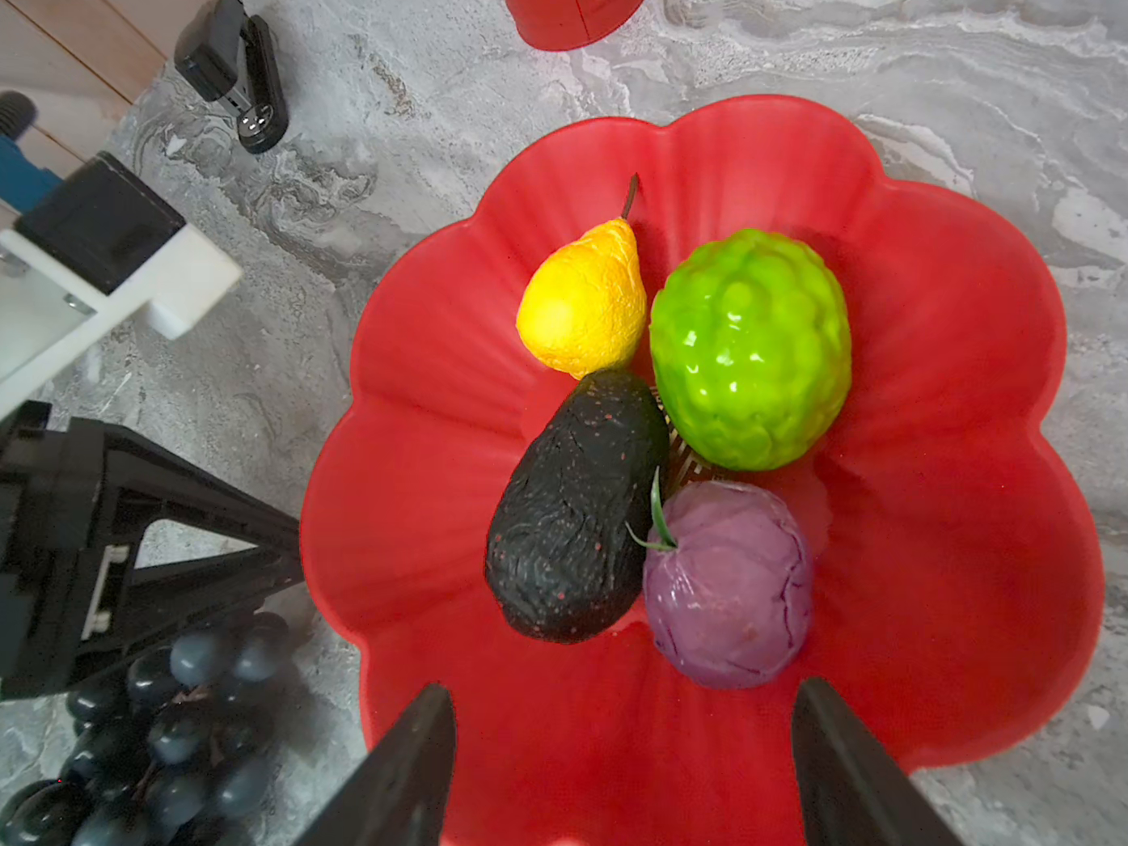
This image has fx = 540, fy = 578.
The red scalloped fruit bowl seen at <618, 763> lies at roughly 165 mm from the camera.
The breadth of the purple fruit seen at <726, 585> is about 47 mm.
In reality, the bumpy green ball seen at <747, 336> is 59 mm wide.
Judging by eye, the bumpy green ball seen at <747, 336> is 154 mm from the camera.
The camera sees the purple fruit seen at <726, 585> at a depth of 149 mm.
